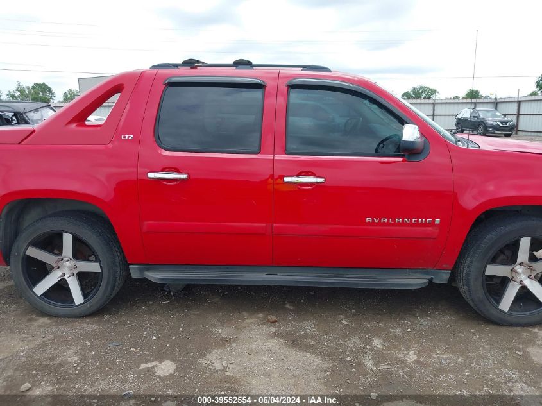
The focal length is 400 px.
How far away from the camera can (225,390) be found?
94.7 inches

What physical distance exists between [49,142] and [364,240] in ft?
8.03

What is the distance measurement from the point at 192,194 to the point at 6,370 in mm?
1644

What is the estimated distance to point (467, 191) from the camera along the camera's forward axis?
9.26ft

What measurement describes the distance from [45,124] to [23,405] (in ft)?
6.33

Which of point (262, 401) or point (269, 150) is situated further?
point (269, 150)

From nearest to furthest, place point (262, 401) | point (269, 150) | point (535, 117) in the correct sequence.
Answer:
point (262, 401) < point (269, 150) < point (535, 117)

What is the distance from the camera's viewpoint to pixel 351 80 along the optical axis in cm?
297

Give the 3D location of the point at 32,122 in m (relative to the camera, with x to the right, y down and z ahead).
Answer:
(-5.32, -1.79, 9.01)

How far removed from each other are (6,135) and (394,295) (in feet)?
11.3

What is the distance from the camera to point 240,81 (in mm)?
2992

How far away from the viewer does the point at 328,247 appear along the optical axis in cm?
298

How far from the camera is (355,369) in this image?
260cm

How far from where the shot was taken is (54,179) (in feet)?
9.70

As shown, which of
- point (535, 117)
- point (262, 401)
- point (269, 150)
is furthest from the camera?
point (535, 117)

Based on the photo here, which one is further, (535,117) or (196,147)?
(535,117)

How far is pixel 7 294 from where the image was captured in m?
3.72

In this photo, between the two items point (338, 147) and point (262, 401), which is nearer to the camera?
point (262, 401)

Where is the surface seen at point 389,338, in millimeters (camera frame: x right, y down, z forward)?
(866, 993, 2963)

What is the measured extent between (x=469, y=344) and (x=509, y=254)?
773 millimetres

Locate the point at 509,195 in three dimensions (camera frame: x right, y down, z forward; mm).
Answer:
(1657, -53, 2803)

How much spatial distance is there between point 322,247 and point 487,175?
1259 mm

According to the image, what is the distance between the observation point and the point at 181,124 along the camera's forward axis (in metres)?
2.98
